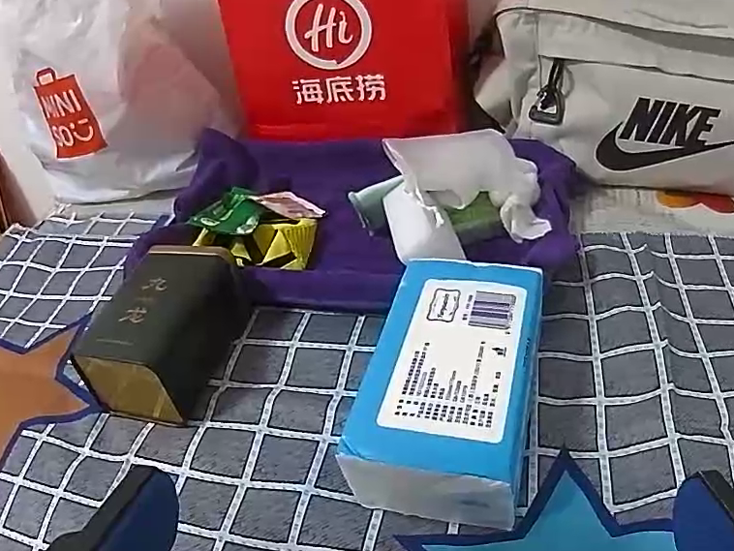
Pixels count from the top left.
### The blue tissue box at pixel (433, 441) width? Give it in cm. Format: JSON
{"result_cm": 9.2}

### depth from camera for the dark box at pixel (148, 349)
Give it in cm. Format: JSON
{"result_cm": 34.2}

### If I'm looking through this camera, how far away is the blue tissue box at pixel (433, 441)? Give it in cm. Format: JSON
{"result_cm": 28.7}

